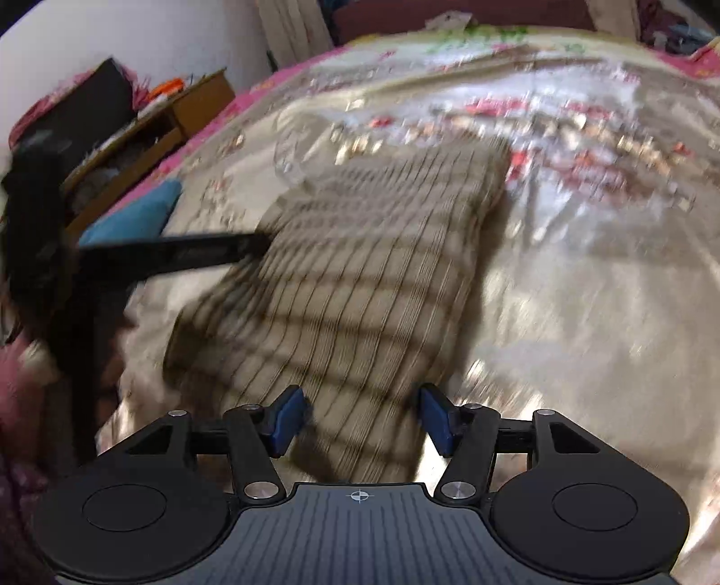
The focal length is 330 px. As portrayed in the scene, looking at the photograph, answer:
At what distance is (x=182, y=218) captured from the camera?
411mm

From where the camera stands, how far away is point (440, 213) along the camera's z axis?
7.67 inches

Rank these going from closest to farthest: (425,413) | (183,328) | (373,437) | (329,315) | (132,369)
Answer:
(425,413) → (373,437) → (329,315) → (183,328) → (132,369)

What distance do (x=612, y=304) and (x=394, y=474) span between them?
0.167m

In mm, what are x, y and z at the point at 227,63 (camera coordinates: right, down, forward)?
(-892, -1636, 1629)

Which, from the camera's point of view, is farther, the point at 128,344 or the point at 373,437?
the point at 128,344

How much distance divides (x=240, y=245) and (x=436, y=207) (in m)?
0.126

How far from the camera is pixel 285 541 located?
44mm

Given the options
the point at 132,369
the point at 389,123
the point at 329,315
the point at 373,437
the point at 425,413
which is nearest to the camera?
the point at 425,413

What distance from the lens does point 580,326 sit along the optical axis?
0.171 m

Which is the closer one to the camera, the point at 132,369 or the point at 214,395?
the point at 214,395

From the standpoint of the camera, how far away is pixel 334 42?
5.716ft

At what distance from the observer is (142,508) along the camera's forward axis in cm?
4.4

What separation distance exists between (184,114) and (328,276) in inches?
57.04

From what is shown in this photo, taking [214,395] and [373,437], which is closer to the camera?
[373,437]

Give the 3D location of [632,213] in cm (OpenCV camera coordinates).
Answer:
(22.9, -8.4, 20.8)

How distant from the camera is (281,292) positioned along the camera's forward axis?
200mm

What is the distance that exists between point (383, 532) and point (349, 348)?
115 mm

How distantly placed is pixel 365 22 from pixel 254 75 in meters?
0.854

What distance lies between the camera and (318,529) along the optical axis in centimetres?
4.7

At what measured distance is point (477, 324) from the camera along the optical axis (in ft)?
0.632

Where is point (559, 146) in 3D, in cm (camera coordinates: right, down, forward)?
(21.1, -17.9, 28.5)

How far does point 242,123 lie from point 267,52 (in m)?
1.916
